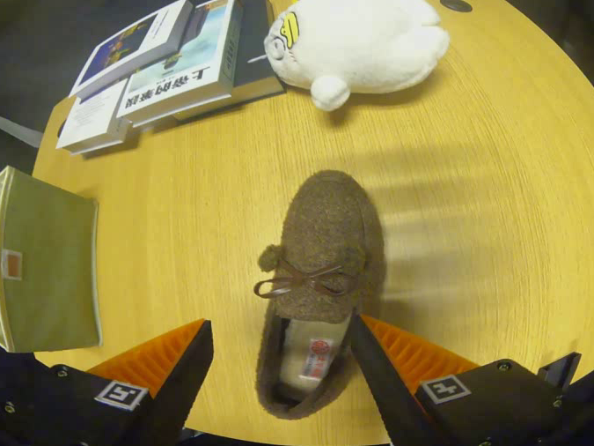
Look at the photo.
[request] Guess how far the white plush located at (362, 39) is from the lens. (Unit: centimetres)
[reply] 20.2 cm
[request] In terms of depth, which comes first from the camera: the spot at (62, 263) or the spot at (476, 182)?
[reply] the spot at (476, 182)
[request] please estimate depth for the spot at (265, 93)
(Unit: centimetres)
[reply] 32.9 cm
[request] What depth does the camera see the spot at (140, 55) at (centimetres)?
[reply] 29.8 cm
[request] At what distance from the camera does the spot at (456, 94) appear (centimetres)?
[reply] 26.7 cm
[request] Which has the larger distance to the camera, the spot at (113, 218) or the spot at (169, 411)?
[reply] the spot at (113, 218)
